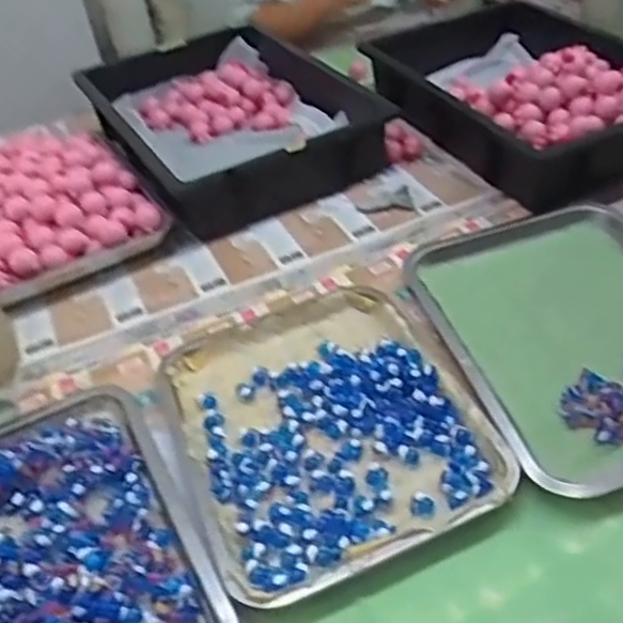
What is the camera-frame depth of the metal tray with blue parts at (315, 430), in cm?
64.6
